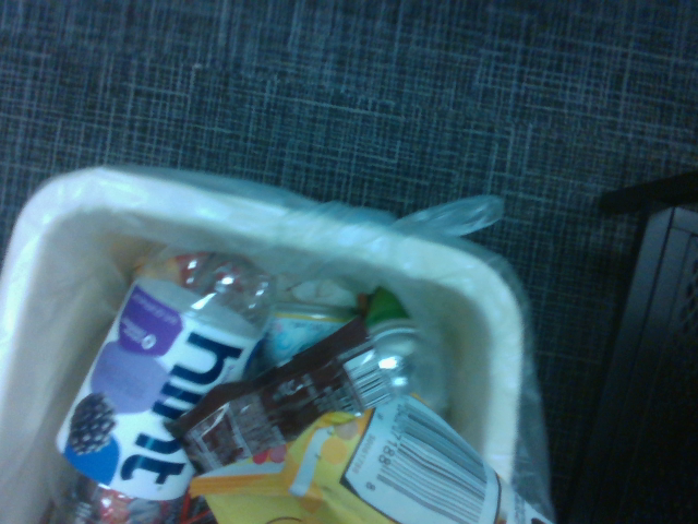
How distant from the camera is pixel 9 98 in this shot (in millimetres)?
311
